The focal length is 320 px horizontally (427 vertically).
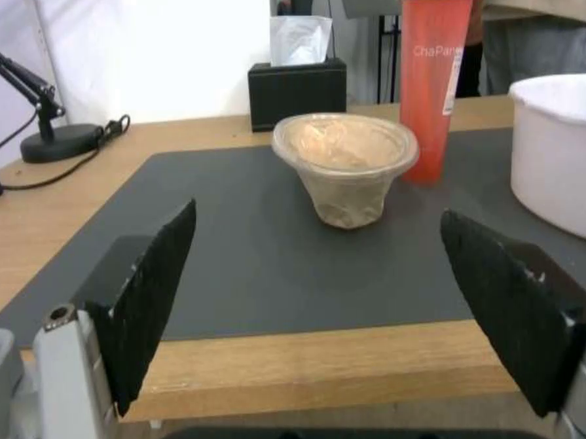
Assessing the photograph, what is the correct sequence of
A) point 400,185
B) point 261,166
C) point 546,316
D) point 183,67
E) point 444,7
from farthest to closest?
1. point 183,67
2. point 261,166
3. point 400,185
4. point 444,7
5. point 546,316

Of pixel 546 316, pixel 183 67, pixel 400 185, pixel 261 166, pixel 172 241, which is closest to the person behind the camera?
pixel 546 316

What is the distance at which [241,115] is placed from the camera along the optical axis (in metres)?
0.784

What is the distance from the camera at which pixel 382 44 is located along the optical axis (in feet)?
8.057

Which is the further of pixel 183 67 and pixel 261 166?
pixel 183 67

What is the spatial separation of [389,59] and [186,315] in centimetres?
257.8

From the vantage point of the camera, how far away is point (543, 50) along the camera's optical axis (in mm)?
900

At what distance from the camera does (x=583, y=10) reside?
81.7 centimetres

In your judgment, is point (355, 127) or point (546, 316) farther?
point (355, 127)

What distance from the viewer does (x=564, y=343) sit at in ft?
0.245

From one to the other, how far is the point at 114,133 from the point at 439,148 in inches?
26.13

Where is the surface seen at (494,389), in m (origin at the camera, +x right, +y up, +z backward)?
(0.137, -0.087, -0.214)

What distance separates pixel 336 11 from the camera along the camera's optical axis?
240.5cm

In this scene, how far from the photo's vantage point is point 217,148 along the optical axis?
0.592 m

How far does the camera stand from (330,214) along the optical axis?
32.8 centimetres

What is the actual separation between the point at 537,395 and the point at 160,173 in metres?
0.523

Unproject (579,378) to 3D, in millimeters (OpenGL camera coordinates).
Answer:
(67, -28, -74)

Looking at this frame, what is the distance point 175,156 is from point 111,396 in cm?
53.3

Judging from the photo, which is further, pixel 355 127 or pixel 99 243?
pixel 355 127

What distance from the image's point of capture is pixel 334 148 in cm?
43.6

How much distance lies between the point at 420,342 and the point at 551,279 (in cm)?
15.1

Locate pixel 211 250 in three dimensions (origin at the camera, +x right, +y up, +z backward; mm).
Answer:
(-86, -25, -333)

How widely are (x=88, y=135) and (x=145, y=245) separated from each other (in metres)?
0.669
